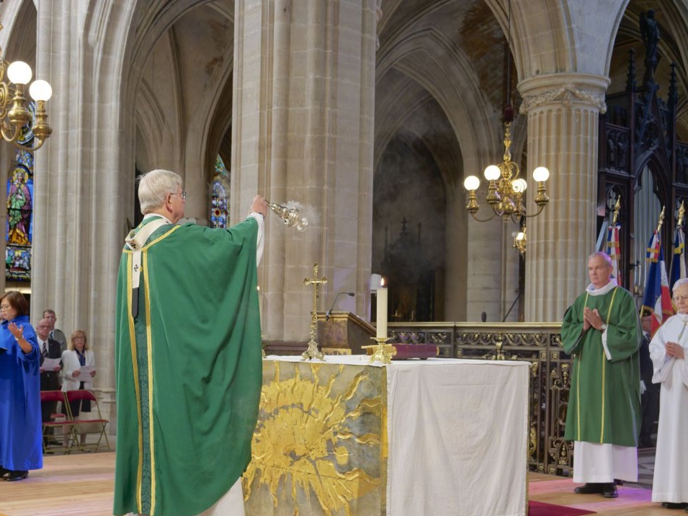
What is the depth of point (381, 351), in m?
4.145
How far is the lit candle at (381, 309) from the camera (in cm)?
417.6
